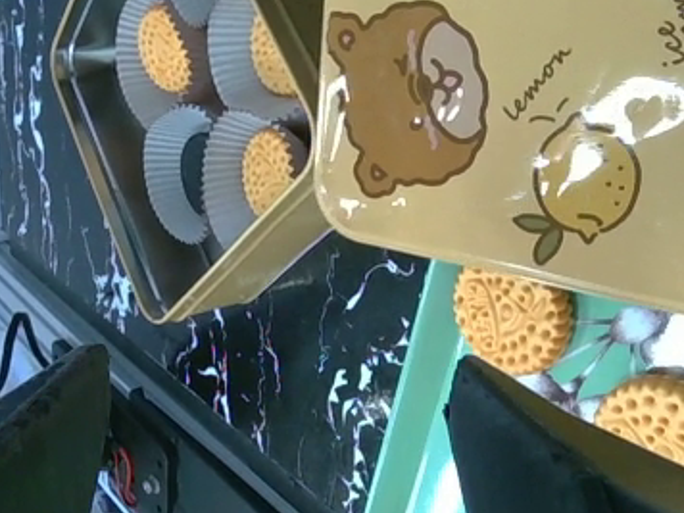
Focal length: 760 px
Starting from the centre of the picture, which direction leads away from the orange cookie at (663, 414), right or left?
Left
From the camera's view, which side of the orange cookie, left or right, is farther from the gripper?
Right
